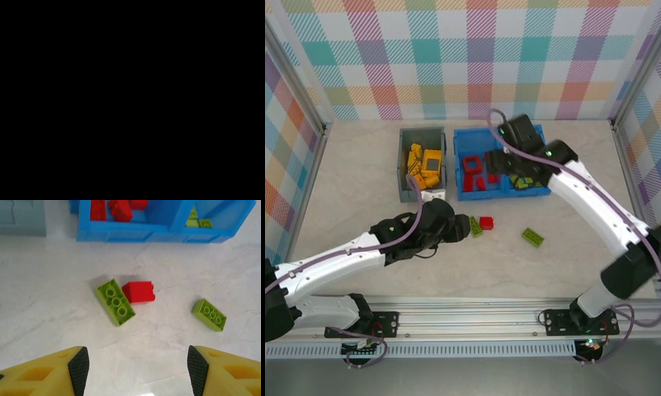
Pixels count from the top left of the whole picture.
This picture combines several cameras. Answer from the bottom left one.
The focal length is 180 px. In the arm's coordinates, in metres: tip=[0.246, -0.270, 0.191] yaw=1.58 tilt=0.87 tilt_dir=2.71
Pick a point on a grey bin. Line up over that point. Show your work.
Grey bin: pixel (22, 220)
Where the gripper would land: (80, 349)
Gap right in the image ~ -0.086 m
Gap up in the image ~ 0.139 m
Image right, in the arm's axes = (cos(yaw), sin(yaw)) = (cos(1.58), sin(1.58)) = (-0.009, 1.000)
Image up, in the arm's axes = (-sin(yaw), cos(yaw)) = (-1.000, -0.009)
Move = gap right * image right + gap up * image up = -0.086 * (-0.009, 1.000) + 0.139 * (-1.000, -0.009) = (-0.138, -0.087) m
Goal = tip + move = (0.246, -0.270) + (-0.138, -0.087) = (0.108, -0.357) m
Length of the move = sqrt((-0.138)**2 + (-0.087)**2) = 0.163 m
Lined up before the move (within 0.02 m)? 0.163 >= 0.02, so no
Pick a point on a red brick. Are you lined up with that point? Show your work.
Red brick: pixel (138, 292)
Where the gripper would land: (80, 349)
Gap right in the image ~ 0.071 m
Gap up in the image ~ 0.080 m
Image right, in the arm's axes = (cos(yaw), sin(yaw)) = (cos(1.58), sin(1.58)) = (-0.009, 1.000)
Image up, in the arm's axes = (-sin(yaw), cos(yaw)) = (-1.000, -0.009)
Move = gap right * image right + gap up * image up = 0.071 * (-0.009, 1.000) + 0.080 * (-1.000, -0.009) = (-0.081, 0.070) m
Goal = tip + move = (0.246, -0.270) + (-0.081, 0.070) = (0.165, -0.200) m
Length of the move = sqrt((-0.081)**2 + 0.070**2) = 0.107 m
Lined up (within 0.02 m)? 0.107 >= 0.02, so no
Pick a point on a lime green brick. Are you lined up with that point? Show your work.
Lime green brick: pixel (114, 303)
Where the gripper would land: (80, 349)
Gap right in the image ~ 0.041 m
Gap up in the image ~ 0.065 m
Image right, in the arm's axes = (cos(yaw), sin(yaw)) = (cos(1.58), sin(1.58)) = (-0.009, 1.000)
Image up, in the arm's axes = (-sin(yaw), cos(yaw)) = (-1.000, -0.009)
Move = gap right * image right + gap up * image up = 0.041 * (-0.009, 1.000) + 0.065 * (-1.000, -0.009) = (-0.065, 0.040) m
Goal = tip + move = (0.246, -0.270) + (-0.065, 0.040) = (0.181, -0.230) m
Length of the move = sqrt((-0.065)**2 + 0.040**2) = 0.076 m
Lined up (within 0.02 m)? 0.076 >= 0.02, so no
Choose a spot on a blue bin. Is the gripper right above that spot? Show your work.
Blue bin: pixel (131, 236)
Where the gripper would land: (80, 349)
Gap right in the image ~ 0.055 m
Gap up in the image ~ 0.168 m
Image right, in the arm's axes = (cos(yaw), sin(yaw)) = (cos(1.58), sin(1.58)) = (-0.009, 1.000)
Image up, in the arm's axes = (-sin(yaw), cos(yaw)) = (-1.000, -0.009)
Move = gap right * image right + gap up * image up = 0.055 * (-0.009, 1.000) + 0.168 * (-1.000, -0.009) = (-0.168, 0.053) m
Goal = tip + move = (0.246, -0.270) + (-0.168, 0.053) = (0.078, -0.217) m
Length of the move = sqrt((-0.168)**2 + 0.053**2) = 0.176 m
Lined up (within 0.02 m)? 0.176 >= 0.02, so no
